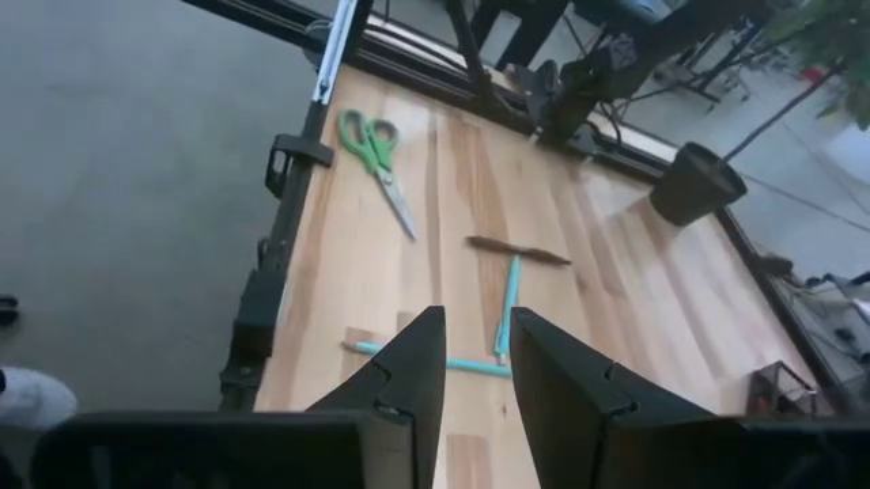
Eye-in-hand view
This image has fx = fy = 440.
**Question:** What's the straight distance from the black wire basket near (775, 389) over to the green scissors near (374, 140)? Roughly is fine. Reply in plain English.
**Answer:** The green scissors near (374, 140) lies at a distance from the black wire basket near (775, 389) of about 57 cm.

